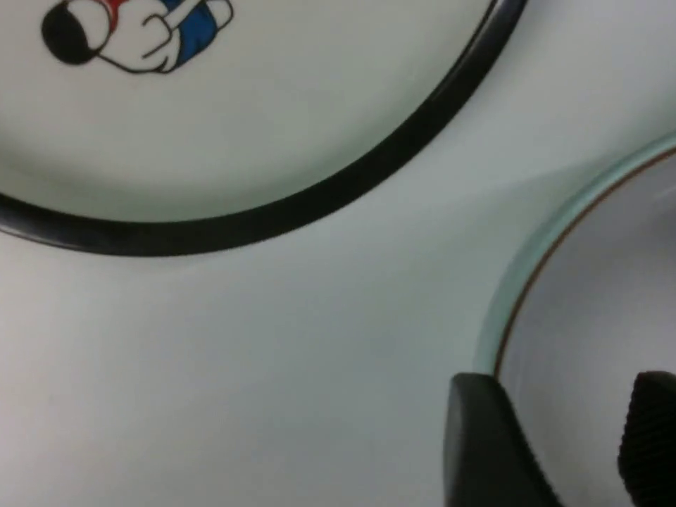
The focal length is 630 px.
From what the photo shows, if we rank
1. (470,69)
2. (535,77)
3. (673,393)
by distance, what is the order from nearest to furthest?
(673,393)
(470,69)
(535,77)

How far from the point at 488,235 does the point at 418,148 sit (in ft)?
0.138

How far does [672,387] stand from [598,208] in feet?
0.270

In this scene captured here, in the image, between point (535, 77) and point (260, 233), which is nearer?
point (260, 233)

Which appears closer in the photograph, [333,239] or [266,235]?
[266,235]

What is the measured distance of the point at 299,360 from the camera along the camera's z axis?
0.180 metres

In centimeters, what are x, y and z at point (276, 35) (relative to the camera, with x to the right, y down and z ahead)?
(-1.5, -5.5, 16.0)

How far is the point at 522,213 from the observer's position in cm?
18.0

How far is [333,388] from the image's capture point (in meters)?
0.182

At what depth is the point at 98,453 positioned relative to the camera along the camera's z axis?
17.9 centimetres

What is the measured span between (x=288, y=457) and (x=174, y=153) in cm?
9.2

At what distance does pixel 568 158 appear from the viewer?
0.179m

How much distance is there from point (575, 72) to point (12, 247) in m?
0.158

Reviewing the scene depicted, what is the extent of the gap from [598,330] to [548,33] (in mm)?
85

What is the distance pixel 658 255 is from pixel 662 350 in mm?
28

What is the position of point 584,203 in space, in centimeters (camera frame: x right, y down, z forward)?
(6.9, -1.4, 18.1)

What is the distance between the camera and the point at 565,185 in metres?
0.180

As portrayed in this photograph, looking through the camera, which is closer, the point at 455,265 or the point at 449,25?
the point at 449,25

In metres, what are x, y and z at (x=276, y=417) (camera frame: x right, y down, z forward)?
(-0.018, 0.047, 0.182)

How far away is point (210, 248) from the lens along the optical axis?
150 mm

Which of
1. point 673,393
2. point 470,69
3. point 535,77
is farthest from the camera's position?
point 535,77

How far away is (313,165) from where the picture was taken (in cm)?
16.3

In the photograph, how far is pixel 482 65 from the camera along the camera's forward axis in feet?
0.492
